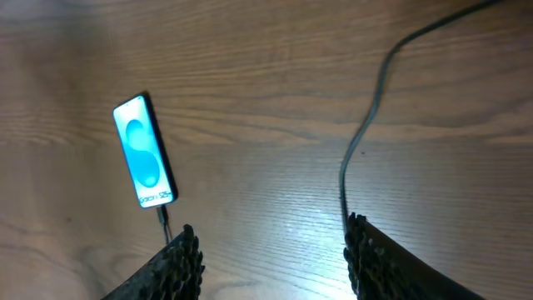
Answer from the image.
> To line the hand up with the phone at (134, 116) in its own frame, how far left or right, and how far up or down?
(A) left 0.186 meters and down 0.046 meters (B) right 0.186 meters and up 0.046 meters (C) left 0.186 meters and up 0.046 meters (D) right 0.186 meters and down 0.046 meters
(A)
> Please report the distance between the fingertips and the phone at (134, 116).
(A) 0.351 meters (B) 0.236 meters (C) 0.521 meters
(A)
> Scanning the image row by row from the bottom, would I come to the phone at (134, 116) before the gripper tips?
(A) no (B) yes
(A)
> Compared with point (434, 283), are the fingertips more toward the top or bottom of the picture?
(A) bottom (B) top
(B)
